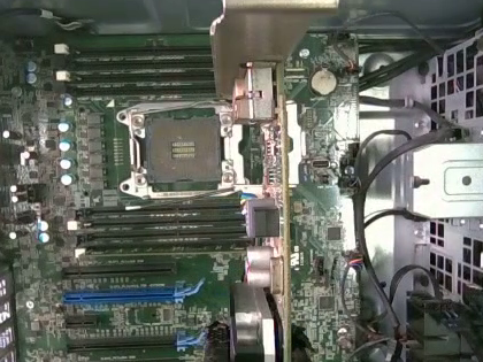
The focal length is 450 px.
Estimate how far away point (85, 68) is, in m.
0.350
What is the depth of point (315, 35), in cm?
35.8
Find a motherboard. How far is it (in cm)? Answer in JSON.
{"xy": [125, 257], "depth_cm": 36.6}
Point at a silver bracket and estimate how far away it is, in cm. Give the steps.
Location: (460, 178)
Edge pixels: (474, 144), (474, 216)
Apparent span = 216 - 144 = 72 px
Physical span ≈ 4.7 cm
Distance from the camera = focal length × physical span / apparent span = 450 × 4.7 / 72 = 29.4 cm
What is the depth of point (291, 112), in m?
0.316
